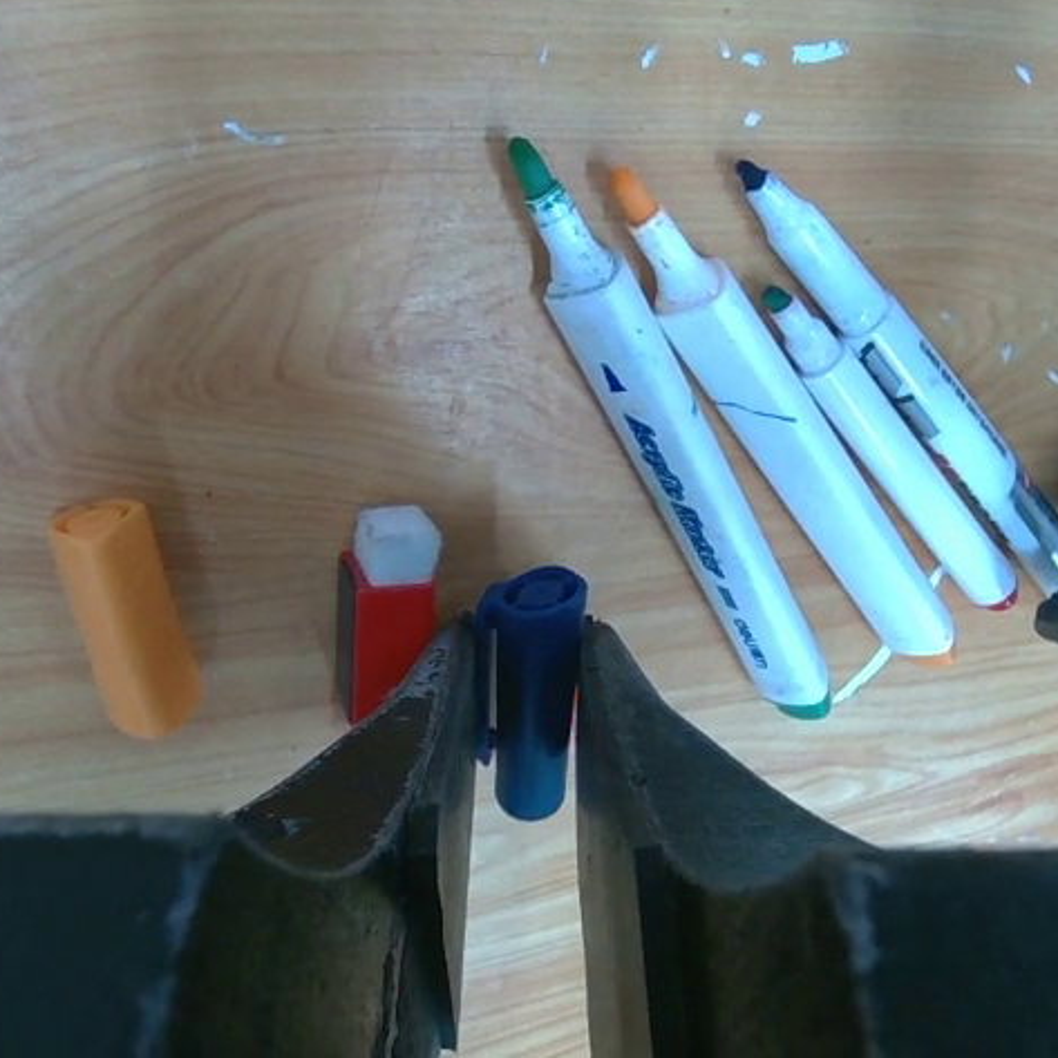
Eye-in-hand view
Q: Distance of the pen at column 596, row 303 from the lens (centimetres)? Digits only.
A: 13
